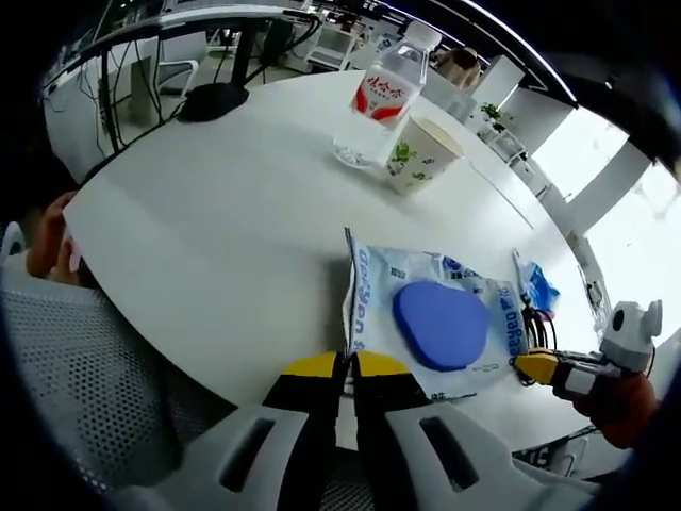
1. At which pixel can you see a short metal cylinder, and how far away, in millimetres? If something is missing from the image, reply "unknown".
unknown
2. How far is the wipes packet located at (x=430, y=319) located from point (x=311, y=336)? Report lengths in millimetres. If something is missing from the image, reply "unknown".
distance from the wipes packet located at (x=430, y=319) to point (x=311, y=336) is roughly 87 mm
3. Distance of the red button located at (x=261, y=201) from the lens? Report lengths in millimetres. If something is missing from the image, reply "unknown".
unknown
